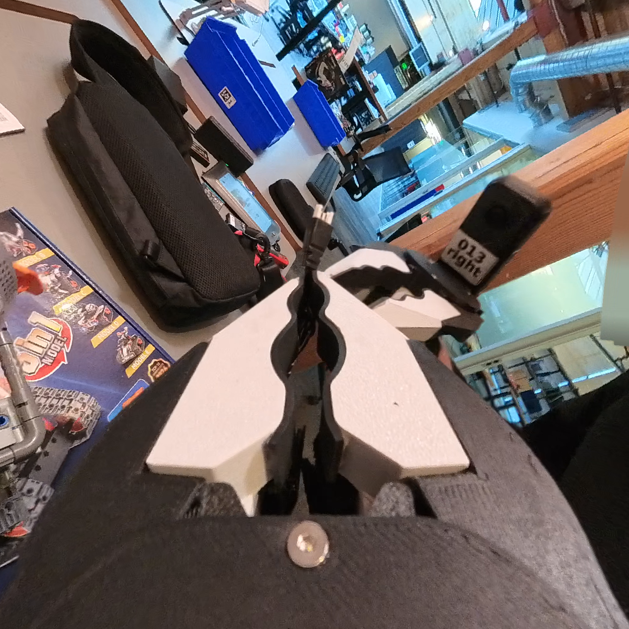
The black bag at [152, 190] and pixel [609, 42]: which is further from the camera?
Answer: pixel [609, 42]
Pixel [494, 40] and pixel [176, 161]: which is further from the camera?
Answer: pixel [494, 40]
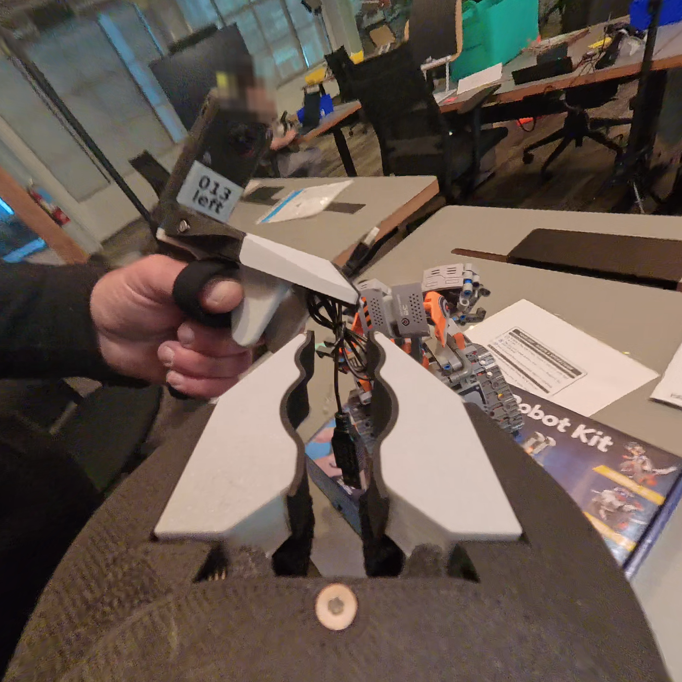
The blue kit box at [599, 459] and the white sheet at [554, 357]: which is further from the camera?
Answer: the white sheet
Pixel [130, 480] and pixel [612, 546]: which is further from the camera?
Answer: pixel [612, 546]
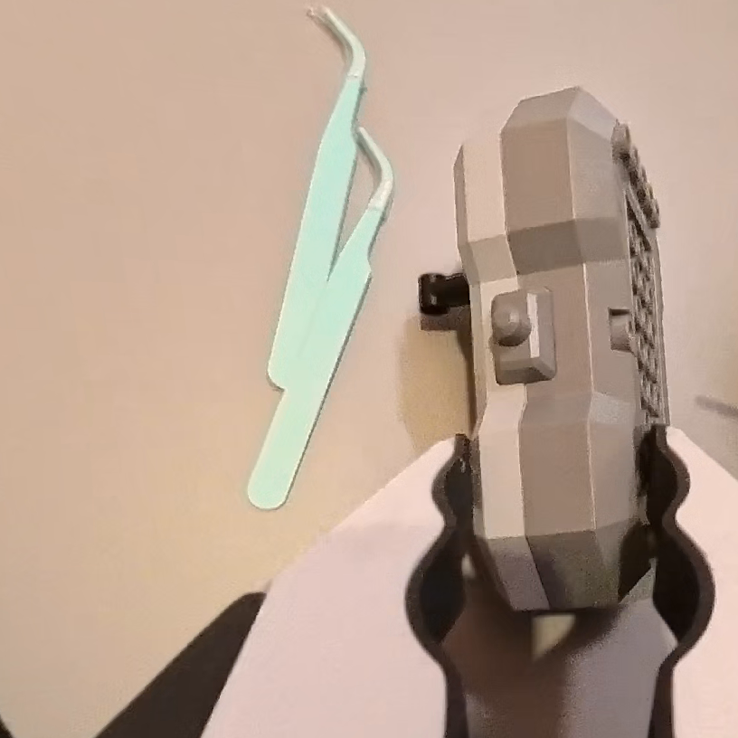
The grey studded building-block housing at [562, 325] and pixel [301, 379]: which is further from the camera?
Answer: pixel [301, 379]
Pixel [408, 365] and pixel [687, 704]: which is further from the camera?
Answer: pixel [408, 365]
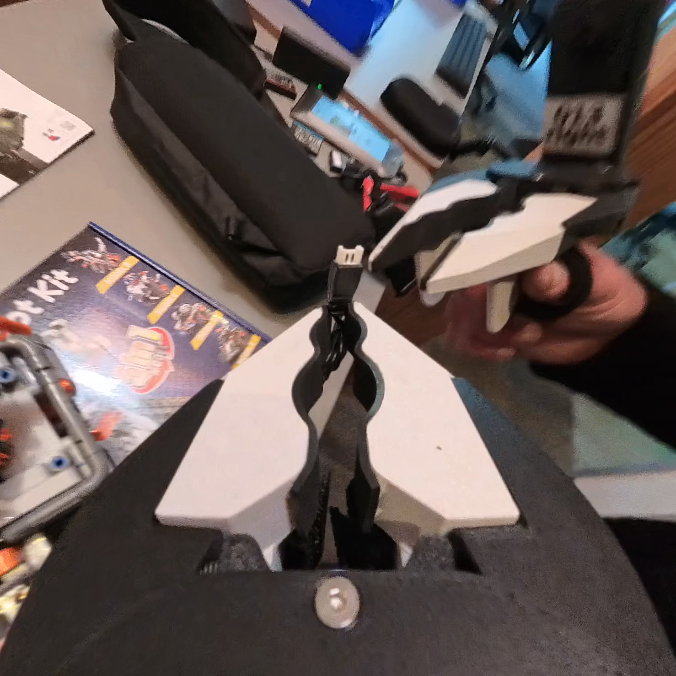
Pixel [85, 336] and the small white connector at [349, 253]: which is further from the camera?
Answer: pixel [85, 336]
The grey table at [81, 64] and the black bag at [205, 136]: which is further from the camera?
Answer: the grey table
